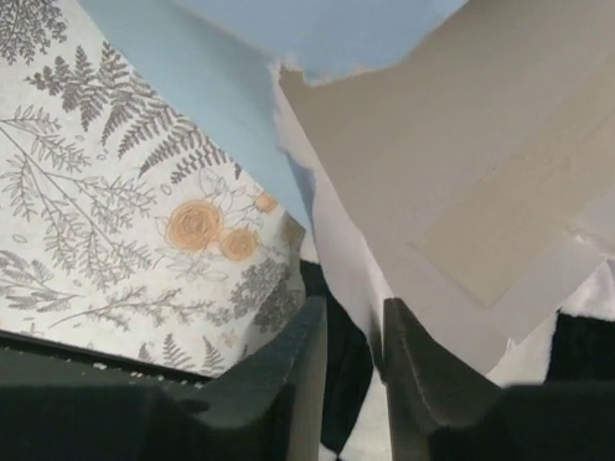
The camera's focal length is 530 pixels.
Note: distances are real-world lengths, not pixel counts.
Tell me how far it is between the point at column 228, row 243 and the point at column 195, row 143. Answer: 8.5 cm.
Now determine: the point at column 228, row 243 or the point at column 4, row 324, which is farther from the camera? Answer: The point at column 228, row 243.
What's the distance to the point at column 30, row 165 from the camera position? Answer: 32.3 cm.
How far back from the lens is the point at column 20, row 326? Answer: 36.4 cm.
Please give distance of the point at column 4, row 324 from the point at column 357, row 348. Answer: 23.3 cm.
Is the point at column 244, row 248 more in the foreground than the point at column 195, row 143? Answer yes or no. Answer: No.
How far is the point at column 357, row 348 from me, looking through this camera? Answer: 39.2 cm.
